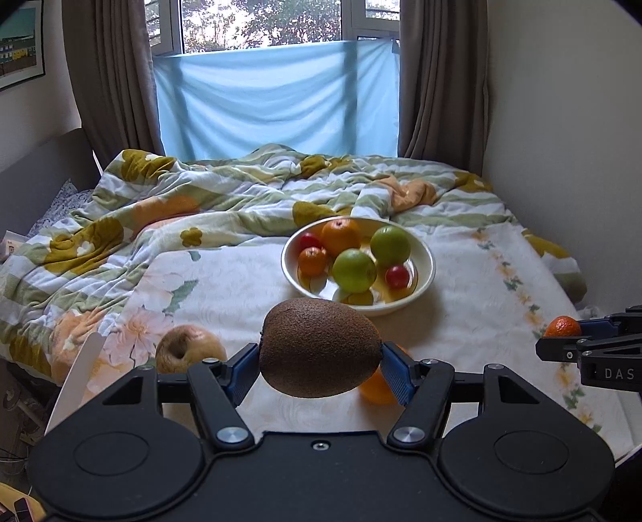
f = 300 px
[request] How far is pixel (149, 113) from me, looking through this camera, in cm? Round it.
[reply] Pixel (149, 113) appears at a camera distance of 112 cm.
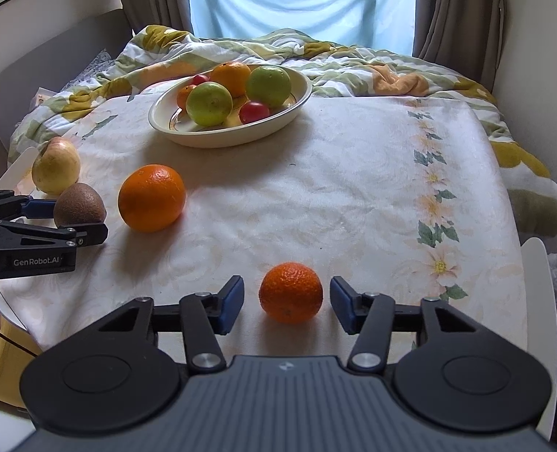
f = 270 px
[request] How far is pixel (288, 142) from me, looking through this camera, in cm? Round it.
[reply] Pixel (288, 142) appears at a camera distance of 26 cm.
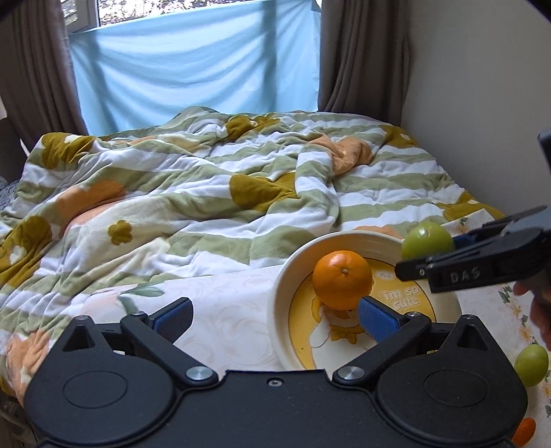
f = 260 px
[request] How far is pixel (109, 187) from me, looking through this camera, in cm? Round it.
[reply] Pixel (109, 187) appears at a camera distance of 61 cm.
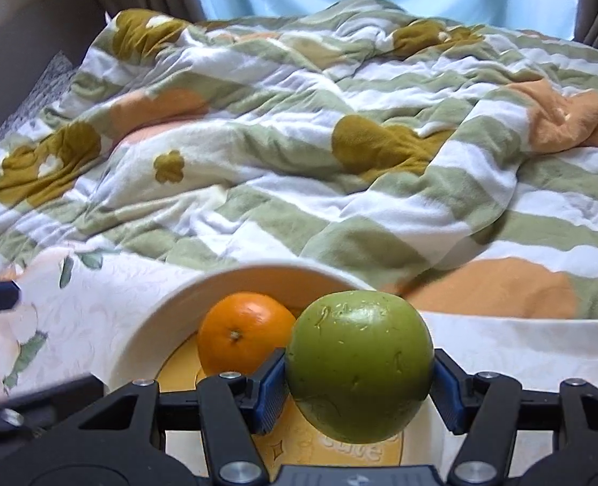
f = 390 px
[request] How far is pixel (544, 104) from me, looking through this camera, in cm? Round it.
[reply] Pixel (544, 104) appears at a camera distance of 55 cm.
